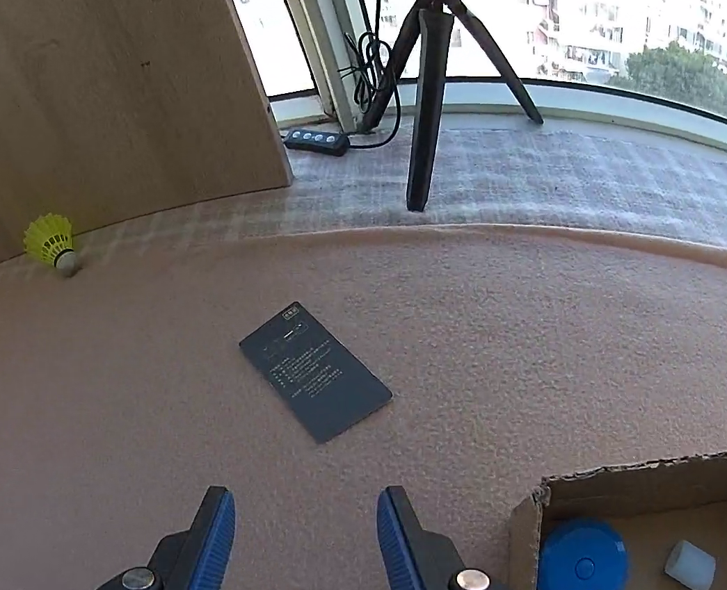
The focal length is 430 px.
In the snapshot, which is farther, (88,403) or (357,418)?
(88,403)

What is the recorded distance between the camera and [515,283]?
270 mm

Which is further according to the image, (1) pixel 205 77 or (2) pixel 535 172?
(2) pixel 535 172

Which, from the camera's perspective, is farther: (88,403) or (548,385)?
(88,403)

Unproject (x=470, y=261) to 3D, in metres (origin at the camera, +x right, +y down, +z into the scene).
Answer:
(0.073, -0.024, 0.287)

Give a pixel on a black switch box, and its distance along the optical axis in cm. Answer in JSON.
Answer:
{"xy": [317, 140], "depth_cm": 39.8}

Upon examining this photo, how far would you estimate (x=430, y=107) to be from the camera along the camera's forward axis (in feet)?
0.96

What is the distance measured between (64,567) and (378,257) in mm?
310

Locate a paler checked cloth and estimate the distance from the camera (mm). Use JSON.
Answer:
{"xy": [615, 177], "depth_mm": 331}

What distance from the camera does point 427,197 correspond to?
0.33m

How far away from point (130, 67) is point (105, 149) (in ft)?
0.31

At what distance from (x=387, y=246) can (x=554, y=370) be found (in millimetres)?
142

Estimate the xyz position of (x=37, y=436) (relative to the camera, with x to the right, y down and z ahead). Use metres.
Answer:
(-0.263, 0.102, 0.259)

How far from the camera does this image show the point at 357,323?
27.1 centimetres

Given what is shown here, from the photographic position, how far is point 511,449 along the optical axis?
20.7cm

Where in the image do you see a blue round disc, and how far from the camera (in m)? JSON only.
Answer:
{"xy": [584, 563], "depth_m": 0.147}

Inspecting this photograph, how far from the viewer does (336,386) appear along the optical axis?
245mm

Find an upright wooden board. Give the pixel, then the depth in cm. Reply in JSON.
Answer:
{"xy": [72, 87], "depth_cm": 29.4}

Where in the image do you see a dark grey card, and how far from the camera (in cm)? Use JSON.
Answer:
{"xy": [315, 370], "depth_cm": 25.3}

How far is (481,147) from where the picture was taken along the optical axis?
1.222 feet

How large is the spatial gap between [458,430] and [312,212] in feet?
0.69

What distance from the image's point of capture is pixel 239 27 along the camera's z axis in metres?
0.28

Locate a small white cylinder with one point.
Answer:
(689,565)
